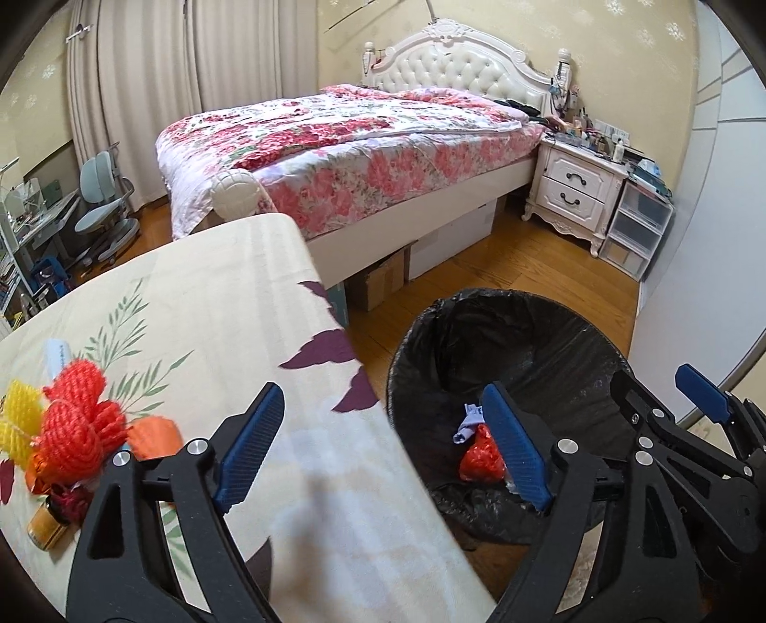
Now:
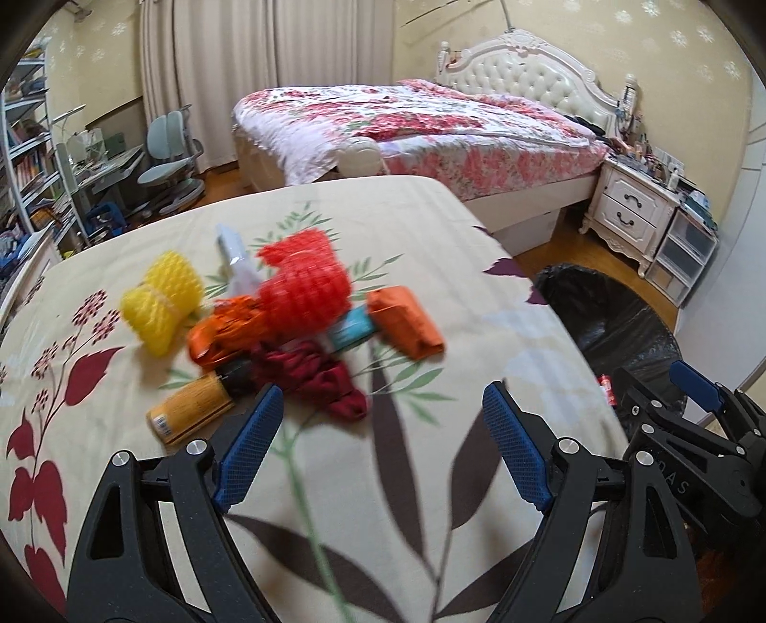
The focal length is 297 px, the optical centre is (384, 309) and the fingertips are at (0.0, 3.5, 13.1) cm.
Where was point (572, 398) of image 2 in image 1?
[380, 564]
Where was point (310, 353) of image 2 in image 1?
[80, 500]
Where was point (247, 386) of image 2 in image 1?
[63, 517]
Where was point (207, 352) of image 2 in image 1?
[35, 486]
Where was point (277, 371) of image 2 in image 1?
[67, 511]
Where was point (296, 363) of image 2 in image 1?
[72, 509]
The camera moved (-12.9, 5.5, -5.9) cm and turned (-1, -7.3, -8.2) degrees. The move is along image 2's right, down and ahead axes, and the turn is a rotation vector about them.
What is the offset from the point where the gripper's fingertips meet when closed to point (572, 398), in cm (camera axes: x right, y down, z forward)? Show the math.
Match in image 1: (380, 564)
Lens distortion: too large to triangulate
Depth: about 15.8 cm
Right of the camera: about 12.2 cm
Down from the camera: about 5.8 cm
Offset = (right, down, depth) - fingertips = (12.2, 5.8, 15.8) - (0.0, 3.5, 13.1) = (12.2, 2.3, 2.7) cm
Would closing now pinch that exact spot? no
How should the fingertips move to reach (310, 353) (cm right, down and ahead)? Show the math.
Match in image 1: (80, 500)
Lens distortion: too large to triangulate
Depth: about 14.5 cm
Right of the camera = (x - centre x) * depth / focal length = (310 - 384) * 14.5 / 297 = -3.6 cm
Down from the camera = (y - centre y) * depth / focal length = (353 - 309) * 14.5 / 297 = 2.1 cm
Offset = (right, down, depth) - fingertips = (-3.6, 2.1, 14.5) - (0.0, 3.5, 13.1) = (-3.6, -1.4, 1.4) cm
Would closing now pinch that exact spot? no
